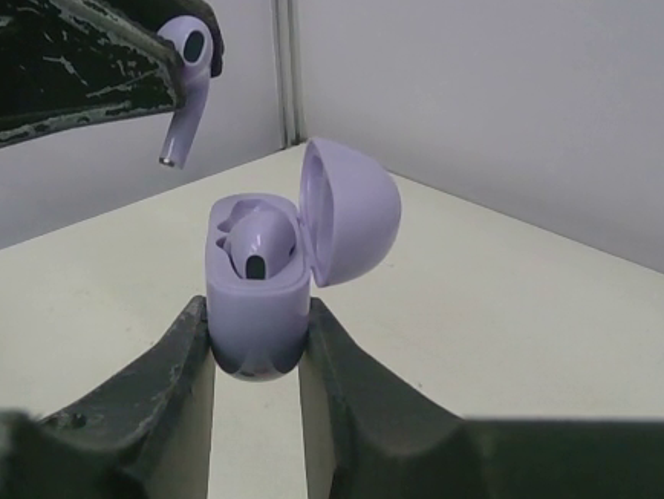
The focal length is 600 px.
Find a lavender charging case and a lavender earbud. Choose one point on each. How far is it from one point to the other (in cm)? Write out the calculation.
Lavender charging case: pixel (265, 244), depth ≈ 11.1 cm
Lavender earbud: pixel (187, 32), depth ≈ 12.2 cm
Gap in the image plane ≈ 4.6 cm
Depth gap = 12.2 − 11.1 = 1.1 cm
Distance = √(gap in the image plane² + depth gap²) = √(4.6² + 1.1²) = 4.7 cm
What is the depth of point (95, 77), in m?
0.12
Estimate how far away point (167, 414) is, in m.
0.08
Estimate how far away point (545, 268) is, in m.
0.59
